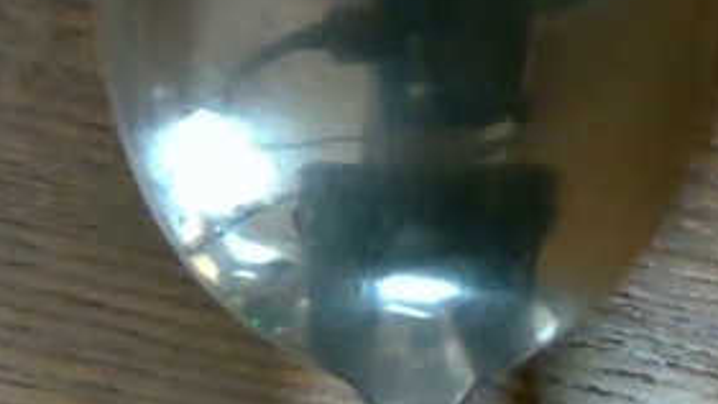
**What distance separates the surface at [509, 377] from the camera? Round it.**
~8 cm

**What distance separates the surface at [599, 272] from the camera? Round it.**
~7 cm

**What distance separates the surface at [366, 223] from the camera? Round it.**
~6 cm

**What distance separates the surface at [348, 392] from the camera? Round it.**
~8 cm

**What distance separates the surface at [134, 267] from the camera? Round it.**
~8 cm

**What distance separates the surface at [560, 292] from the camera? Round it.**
~7 cm

